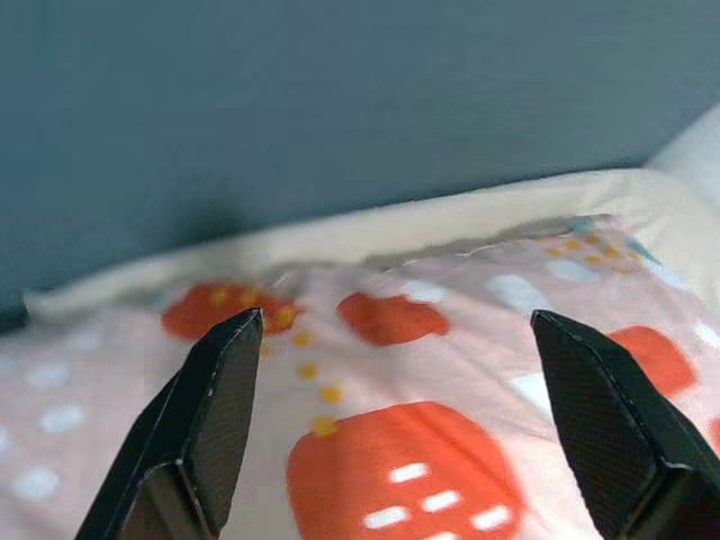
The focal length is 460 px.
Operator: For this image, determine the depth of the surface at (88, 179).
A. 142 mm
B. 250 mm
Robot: B
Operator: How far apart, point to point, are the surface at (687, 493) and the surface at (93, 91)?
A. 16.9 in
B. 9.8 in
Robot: B
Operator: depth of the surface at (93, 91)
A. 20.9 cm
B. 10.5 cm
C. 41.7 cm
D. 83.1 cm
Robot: A
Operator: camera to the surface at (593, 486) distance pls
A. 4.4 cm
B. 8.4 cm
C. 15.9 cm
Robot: B
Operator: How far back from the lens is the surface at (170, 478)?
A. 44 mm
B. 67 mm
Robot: B
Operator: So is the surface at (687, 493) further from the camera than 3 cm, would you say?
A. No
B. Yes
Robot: B
